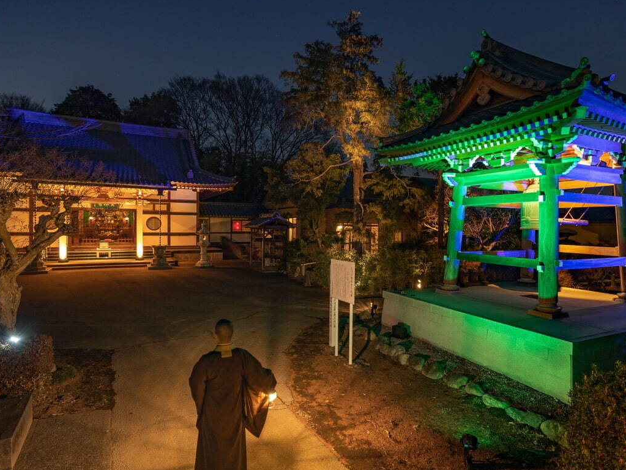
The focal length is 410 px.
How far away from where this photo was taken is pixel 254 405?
3.78 metres

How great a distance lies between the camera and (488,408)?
5.20 metres

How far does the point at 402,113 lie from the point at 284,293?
7.74 m

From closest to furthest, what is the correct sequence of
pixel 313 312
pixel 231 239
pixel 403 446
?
pixel 403 446 → pixel 313 312 → pixel 231 239

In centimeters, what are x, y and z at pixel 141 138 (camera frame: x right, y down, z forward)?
(-1033, -582, 2544)

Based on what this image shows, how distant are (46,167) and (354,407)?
1136cm

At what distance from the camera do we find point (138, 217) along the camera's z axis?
2264 cm

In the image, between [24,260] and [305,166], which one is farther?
[305,166]

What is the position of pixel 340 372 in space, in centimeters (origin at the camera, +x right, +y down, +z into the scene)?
(47, 230, 675)

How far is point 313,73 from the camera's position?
14.3 m

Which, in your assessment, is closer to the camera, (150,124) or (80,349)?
(80,349)

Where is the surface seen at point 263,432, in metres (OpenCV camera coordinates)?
(-0.58, 2.34, 4.83)

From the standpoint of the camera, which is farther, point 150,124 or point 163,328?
point 150,124

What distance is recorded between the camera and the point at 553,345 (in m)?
5.16

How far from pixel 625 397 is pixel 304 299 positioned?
1074 cm

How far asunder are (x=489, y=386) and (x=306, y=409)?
8.76 feet

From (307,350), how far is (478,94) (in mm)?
5953

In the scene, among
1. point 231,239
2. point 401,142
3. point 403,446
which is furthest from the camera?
point 231,239

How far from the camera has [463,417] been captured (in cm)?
497

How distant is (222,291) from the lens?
14.7 m

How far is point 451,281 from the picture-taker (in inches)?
347

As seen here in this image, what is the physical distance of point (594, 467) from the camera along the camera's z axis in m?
2.88

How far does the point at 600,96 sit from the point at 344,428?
5370mm
